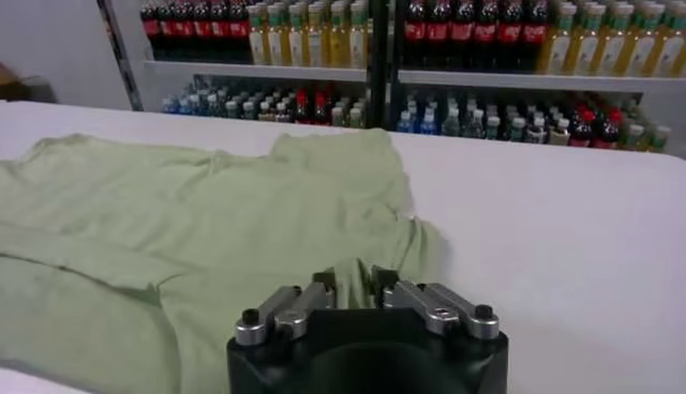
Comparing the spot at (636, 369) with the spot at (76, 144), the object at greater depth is the spot at (76, 144).
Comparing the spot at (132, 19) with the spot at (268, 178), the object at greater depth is the spot at (132, 19).
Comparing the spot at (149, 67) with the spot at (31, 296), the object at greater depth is the spot at (149, 67).
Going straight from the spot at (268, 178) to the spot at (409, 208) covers 18.0 cm.
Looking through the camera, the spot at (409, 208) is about 38.9 cm away.
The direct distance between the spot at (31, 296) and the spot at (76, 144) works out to 34.0 cm.
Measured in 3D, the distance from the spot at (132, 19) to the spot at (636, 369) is 168.9 cm.
